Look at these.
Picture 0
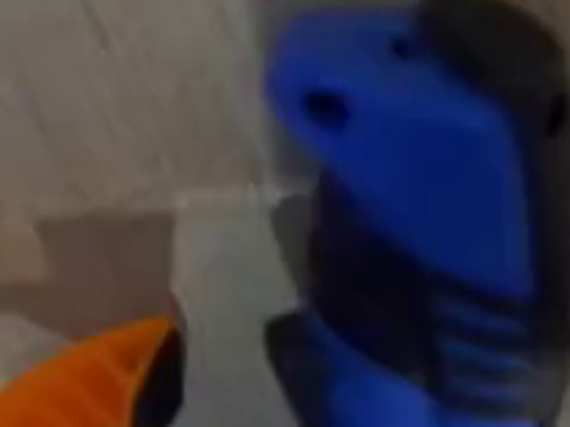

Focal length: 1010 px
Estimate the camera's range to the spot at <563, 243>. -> ~17.6cm
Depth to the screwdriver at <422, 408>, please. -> ~16.4cm
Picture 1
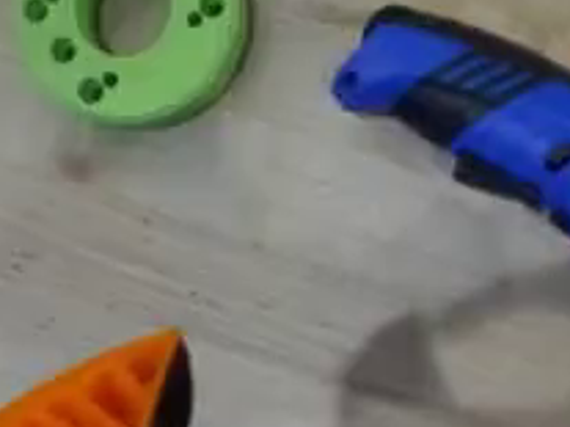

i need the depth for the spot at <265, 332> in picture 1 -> ~40.4cm
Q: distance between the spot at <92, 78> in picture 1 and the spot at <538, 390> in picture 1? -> ~21.1cm
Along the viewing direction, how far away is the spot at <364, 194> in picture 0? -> ~17.3cm
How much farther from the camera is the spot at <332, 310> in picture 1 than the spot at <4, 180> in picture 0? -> 21.4cm
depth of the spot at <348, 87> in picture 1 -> ~37.8cm
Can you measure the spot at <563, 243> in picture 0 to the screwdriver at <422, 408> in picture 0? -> ~4.0cm
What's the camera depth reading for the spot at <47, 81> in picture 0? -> ~17.4cm
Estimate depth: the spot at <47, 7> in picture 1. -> ~41.4cm
